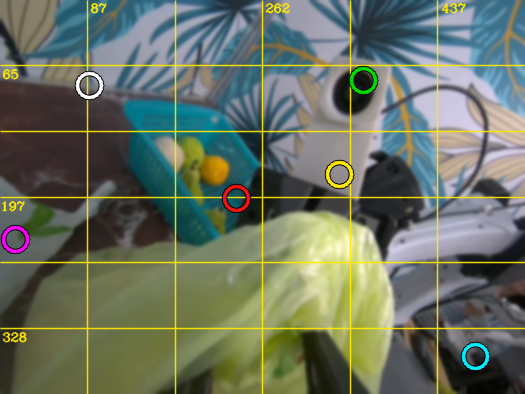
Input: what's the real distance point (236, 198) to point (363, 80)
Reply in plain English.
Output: The Euclidean distance from point (236, 198) to point (363, 80) measures 469 millimeters.
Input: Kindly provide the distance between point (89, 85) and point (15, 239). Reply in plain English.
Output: The straight-line distance between point (89, 85) and point (15, 239) is 408 millimeters.
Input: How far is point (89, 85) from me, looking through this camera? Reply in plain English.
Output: From the viewpoint of this photo, point (89, 85) is 460 millimeters away.
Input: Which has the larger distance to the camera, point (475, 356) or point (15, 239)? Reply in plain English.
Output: When point (475, 356) and point (15, 239) are compared by camera distance, the farther is point (475, 356).
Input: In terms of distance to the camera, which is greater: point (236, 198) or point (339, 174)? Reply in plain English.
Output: Depth comparison of point (236, 198) and point (339, 174): the farther is point (236, 198).
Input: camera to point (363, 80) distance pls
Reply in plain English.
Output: Measured from the camera, point (363, 80) is 123 millimeters away.
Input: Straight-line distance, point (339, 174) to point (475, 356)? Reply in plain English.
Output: Measured in 3D, the distance from point (339, 174) to point (475, 356) is 1593 millimeters.
